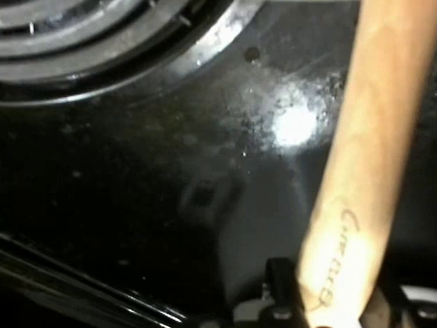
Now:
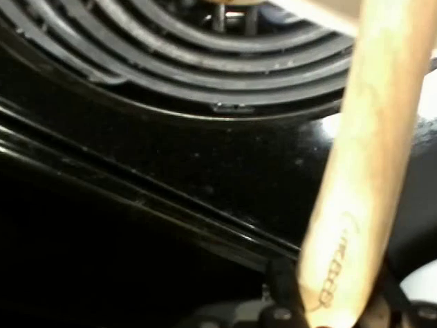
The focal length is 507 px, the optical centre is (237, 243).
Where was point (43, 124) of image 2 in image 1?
out of view
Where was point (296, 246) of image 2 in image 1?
[109, 285]
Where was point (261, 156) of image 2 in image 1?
[25, 161]
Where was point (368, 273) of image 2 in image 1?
moved
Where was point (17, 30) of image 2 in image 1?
out of view
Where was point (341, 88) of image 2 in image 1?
[84, 69]
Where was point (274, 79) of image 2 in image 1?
out of view
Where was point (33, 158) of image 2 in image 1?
out of view
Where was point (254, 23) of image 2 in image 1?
out of view
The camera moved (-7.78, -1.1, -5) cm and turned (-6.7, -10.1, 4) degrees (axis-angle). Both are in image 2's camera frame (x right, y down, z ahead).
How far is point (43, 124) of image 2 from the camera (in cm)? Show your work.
Match in image 1: out of view, so can't triangulate
Depth: about 27.4 cm
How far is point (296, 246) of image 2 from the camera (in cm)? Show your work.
Match in image 1: (109, 285)
Lens distortion: small
Corrected for the turn = (109, 285) rotated by (6.7, 10.1, -4) degrees = (202, 231)
Parallax in x = 202 - 296 = -94 px
Pixels from centre = 202 - 237 = -35 px
Depth = (focal length * move right - pixels from centre * move ahead) / parallax = (507 * (-7.78) - (-35) * (-5)) / (-94) = (-3944.46 - 175) / (-94) = -4119.46 / (-94) = 43.8 cm
